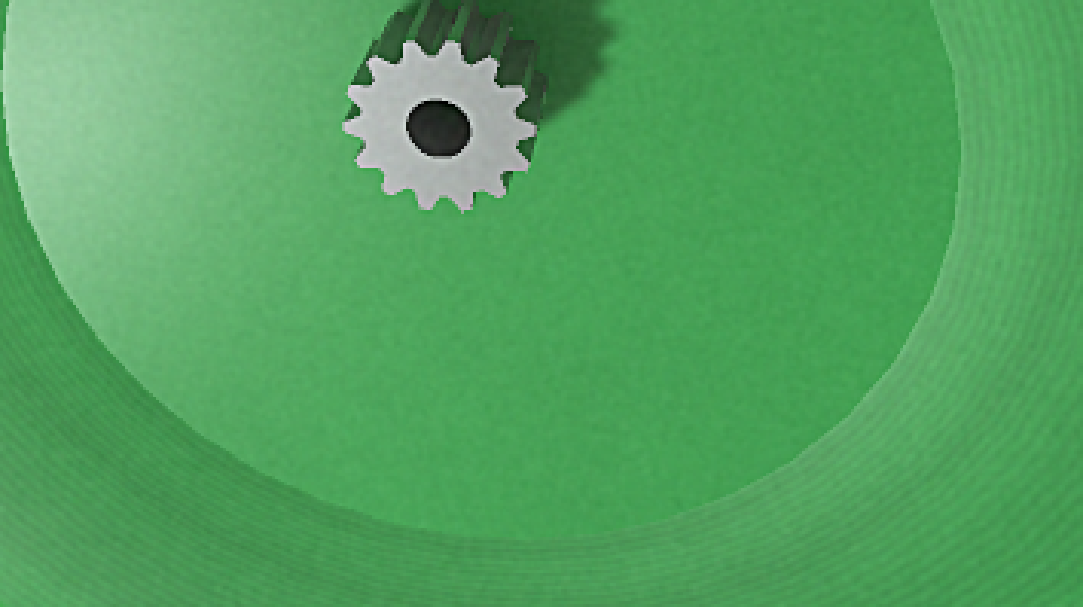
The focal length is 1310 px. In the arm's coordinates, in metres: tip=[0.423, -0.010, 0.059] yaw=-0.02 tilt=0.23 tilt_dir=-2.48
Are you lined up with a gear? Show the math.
Gear: pixel (440, 132)
Spot straight below the gripper: (569, 48)
Error right in the image ≈ -0.017 m
Error up in the image ≈ -0.010 m
Image right, in the arm's axes = (cos(yaw), sin(yaw)) = (cos(-0.02), sin(-0.02)) = (1.000, -0.020)
Image up, in the arm's axes = (-sin(yaw), cos(yaw)) = (0.020, 1.000)
Move = error right × image right + error up × image up = -0.017 × (1.000, -0.020) + (-0.010) × (0.020, 1.000) = (-0.017, -0.010) m
Goal = tip + move = (0.423, -0.010) + (-0.017, -0.010) = (0.406, -0.020) m
Distance to move = √((-0.017)² + (-0.010)²) = 0.01972 m
Lined up (within 0.02 m)? 0.01972 < 0.02, so yes
